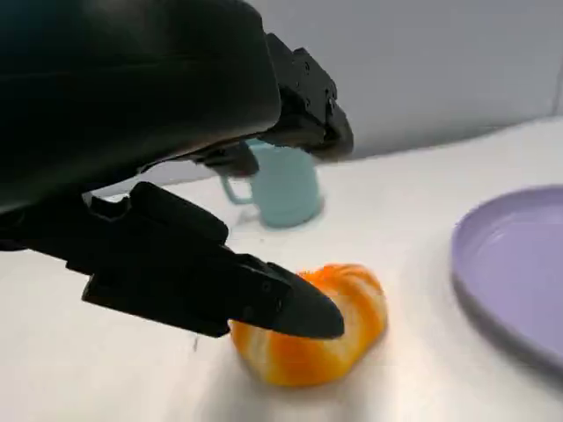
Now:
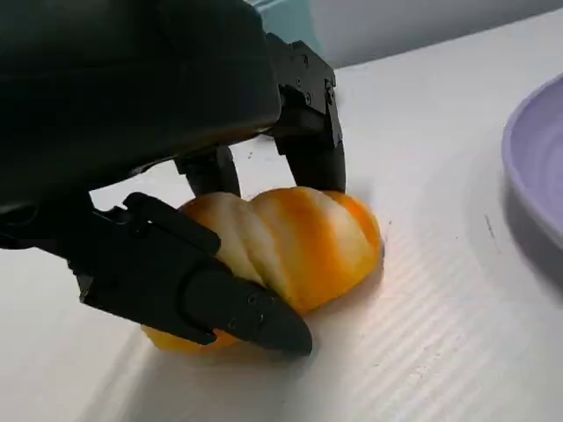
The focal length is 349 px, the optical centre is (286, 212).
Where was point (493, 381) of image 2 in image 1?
[458, 377]
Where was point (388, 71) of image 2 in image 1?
[353, 167]
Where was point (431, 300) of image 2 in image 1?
[418, 337]
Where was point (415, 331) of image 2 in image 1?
[413, 356]
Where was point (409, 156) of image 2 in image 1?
[385, 240]
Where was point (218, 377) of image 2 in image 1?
[297, 398]
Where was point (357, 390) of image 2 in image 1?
[388, 393]
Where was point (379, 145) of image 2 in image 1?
[362, 231]
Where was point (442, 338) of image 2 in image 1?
[429, 358]
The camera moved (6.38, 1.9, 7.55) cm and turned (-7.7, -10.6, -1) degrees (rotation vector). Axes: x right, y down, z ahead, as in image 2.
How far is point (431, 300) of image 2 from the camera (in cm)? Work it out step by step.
Match in image 1: (418, 337)
Lens distortion: small
Corrected for the turn = (418, 337) rotated by (7.7, 10.6, 1) degrees = (489, 298)
Parallax in x = 489 - 431 = 58 px
Pixels from centre = 489 - 286 = 203 px
Depth = (focal length * move right - pixels from centre * move ahead) / parallax = (349 * 6.38 - 203 * 7.55) / 58 = (2226.62 - 1532.65) / 58 = 693.97 / 58 = 12.0 cm
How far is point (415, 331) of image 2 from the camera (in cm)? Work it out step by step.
Match in image 1: (413, 356)
Lens distortion: small
Corrected for the turn = (413, 356) rotated by (7.7, 10.6, 1) degrees = (482, 316)
Parallax in x = 482 - 415 = 67 px
Pixels from centre = 482 - 286 = 196 px
Depth = (focal length * move right - pixels from centre * move ahead) / parallax = (349 * 6.38 - 196 * 7.55) / 67 = (2226.62 - 1479.8) / 67 = 746.82 / 67 = 11.1 cm
